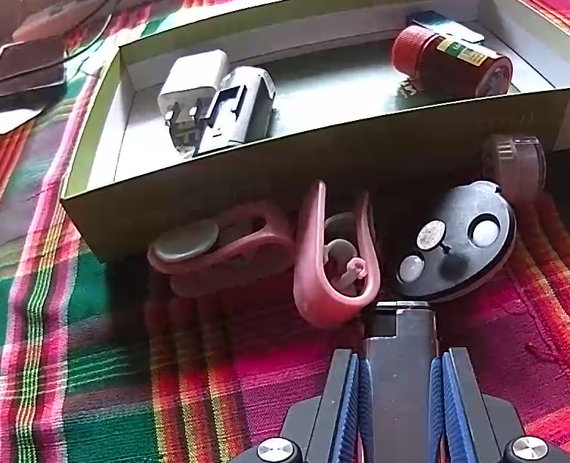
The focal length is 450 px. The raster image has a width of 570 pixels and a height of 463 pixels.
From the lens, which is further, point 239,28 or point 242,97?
point 239,28

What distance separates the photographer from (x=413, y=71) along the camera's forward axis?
20.9 cm

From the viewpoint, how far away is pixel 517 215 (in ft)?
0.51

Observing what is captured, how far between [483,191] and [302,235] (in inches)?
2.34

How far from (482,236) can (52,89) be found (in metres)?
0.32

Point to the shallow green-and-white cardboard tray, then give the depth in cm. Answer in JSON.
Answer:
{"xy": [324, 160], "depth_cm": 15.9}

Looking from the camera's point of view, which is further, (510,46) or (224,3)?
(224,3)

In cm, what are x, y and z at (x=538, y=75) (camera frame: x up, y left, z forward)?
(9.3, -14.0, 21.8)

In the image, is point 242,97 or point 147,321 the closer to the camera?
point 147,321

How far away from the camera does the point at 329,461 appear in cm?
7.6

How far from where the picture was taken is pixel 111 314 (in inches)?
6.39

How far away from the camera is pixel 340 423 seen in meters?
0.09

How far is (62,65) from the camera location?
32.6 cm

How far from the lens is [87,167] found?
0.18 m

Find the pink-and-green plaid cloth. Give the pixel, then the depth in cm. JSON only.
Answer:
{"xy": [31, 409], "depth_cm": 14.2}

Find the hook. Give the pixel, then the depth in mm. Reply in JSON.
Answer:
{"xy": [335, 256], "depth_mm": 138}

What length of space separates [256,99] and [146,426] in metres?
0.14

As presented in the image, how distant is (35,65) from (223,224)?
301 millimetres

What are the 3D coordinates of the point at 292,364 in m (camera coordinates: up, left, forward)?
(-0.041, -0.001, 0.135)

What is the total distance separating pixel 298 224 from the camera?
0.15 meters
